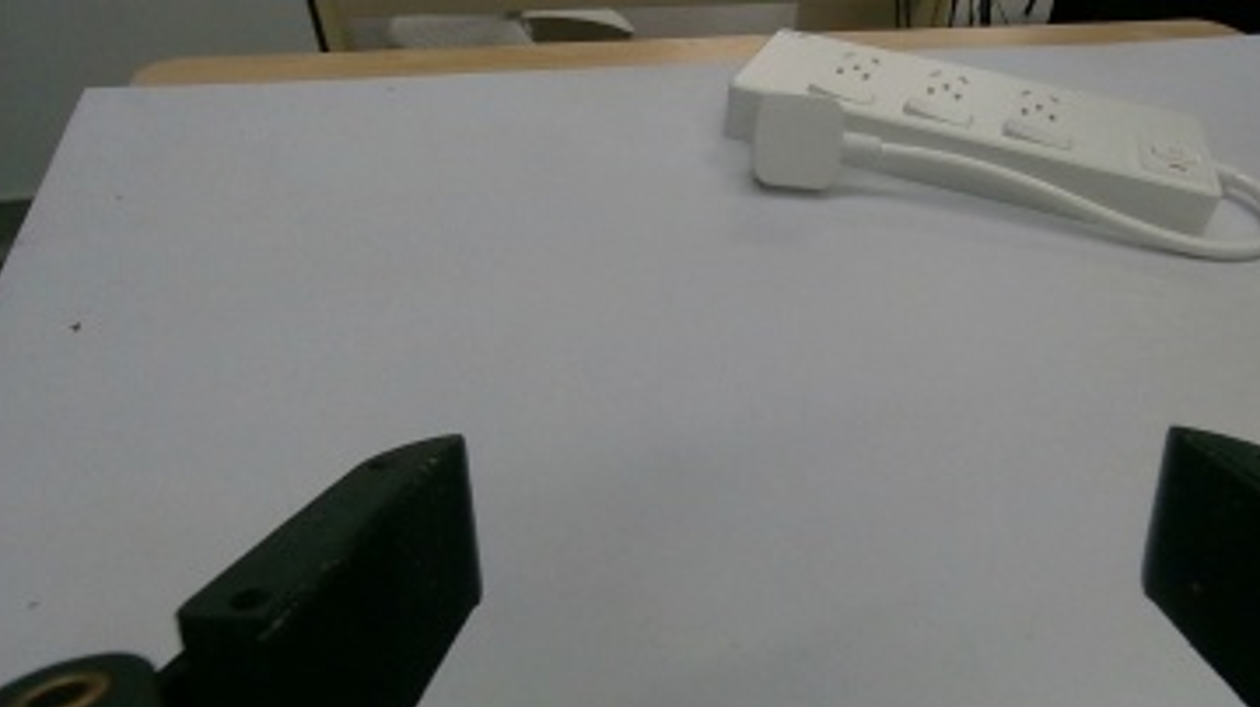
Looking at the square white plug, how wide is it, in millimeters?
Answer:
38
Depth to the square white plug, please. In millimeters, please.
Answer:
312
